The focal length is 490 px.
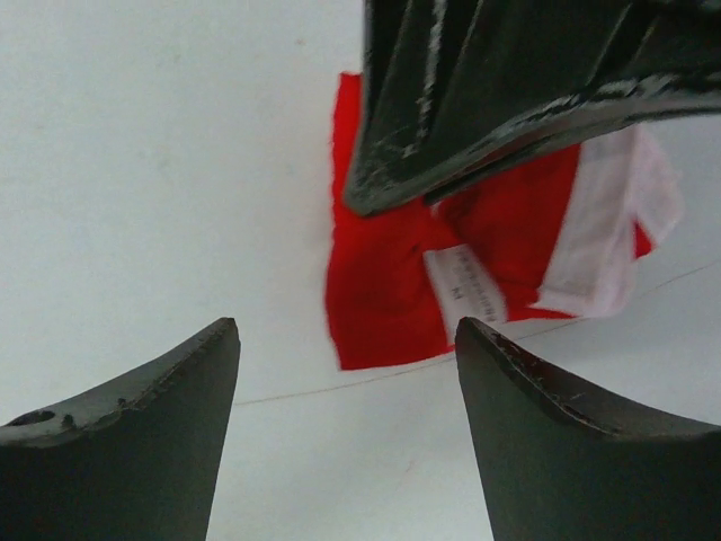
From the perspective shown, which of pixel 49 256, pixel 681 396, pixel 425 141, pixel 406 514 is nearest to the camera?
pixel 425 141

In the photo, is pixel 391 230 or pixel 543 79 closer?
pixel 543 79

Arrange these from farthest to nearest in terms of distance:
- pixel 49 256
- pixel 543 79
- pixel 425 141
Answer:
pixel 49 256, pixel 425 141, pixel 543 79

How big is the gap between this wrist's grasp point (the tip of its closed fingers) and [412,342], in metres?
0.021

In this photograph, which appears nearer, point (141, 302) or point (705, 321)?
point (141, 302)

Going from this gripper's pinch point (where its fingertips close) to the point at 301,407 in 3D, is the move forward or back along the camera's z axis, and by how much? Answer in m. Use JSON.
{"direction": "forward", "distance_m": 0.042}

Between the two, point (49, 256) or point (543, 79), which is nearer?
point (543, 79)

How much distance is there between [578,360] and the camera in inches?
8.45

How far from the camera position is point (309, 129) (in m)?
0.187

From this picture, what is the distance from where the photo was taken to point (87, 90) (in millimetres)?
171

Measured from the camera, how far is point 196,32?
0.583 feet

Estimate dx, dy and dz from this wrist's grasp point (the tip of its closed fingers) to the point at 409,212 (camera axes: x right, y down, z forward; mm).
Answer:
(20, -36, 4)

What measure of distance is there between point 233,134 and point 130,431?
132 mm

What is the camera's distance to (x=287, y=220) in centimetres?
18.7

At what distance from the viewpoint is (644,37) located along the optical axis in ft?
0.267

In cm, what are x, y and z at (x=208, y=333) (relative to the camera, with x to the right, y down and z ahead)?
(-4.0, 1.7, 12.7)

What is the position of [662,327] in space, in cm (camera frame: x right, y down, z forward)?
(13.8, 2.6, 22.2)

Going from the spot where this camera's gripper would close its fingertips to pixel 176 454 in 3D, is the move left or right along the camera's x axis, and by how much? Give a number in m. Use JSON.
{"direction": "left", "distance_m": 0.032}

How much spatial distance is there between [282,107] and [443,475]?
0.163m

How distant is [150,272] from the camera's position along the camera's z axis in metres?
0.178

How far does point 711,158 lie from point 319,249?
0.185 meters

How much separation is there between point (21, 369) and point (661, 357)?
26.6 cm

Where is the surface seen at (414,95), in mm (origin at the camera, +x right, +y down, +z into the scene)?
(14, -46, 127)

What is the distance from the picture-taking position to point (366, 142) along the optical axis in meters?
0.144

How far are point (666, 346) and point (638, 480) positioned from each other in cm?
19.8

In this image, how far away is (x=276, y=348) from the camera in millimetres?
189

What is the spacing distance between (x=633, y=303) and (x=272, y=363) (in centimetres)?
16.1
